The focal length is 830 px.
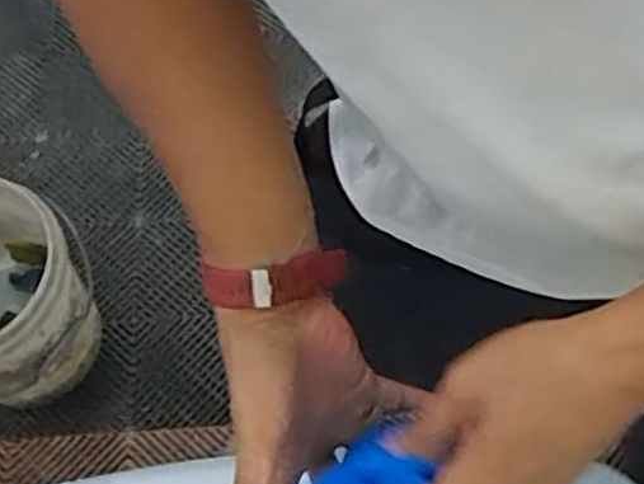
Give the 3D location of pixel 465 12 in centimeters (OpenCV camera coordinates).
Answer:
(5.1, -8.2, 30.4)

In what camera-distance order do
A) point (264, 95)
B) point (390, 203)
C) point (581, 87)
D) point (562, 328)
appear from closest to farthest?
point (581, 87) < point (562, 328) < point (264, 95) < point (390, 203)

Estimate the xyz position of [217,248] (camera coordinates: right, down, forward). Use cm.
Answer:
(-5.5, 0.4, 43.5)

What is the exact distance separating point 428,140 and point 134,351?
1158mm

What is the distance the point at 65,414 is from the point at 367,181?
101.7 centimetres

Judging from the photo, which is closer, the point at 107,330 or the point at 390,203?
the point at 390,203

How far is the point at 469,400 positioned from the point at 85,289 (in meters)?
0.975

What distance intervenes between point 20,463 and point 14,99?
758 millimetres

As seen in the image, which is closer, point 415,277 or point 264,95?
point 264,95

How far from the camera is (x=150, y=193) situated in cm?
159.3

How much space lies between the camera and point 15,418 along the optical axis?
1415mm

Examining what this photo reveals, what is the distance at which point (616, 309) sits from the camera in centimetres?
38.1

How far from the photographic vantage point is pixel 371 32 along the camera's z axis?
332 mm

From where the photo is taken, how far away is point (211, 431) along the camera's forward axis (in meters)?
1.364

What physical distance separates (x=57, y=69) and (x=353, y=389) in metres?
1.433

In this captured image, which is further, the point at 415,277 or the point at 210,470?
the point at 210,470

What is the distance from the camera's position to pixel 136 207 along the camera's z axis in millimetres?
1581

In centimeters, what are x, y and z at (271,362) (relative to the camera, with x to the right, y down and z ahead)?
(-2.8, 6.6, 44.8)

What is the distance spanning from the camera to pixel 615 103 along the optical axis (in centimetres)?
32.8

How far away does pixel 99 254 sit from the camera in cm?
152.0

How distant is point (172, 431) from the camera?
4.500 feet

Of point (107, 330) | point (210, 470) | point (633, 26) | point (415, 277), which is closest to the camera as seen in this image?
point (633, 26)

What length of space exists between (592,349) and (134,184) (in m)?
1.328
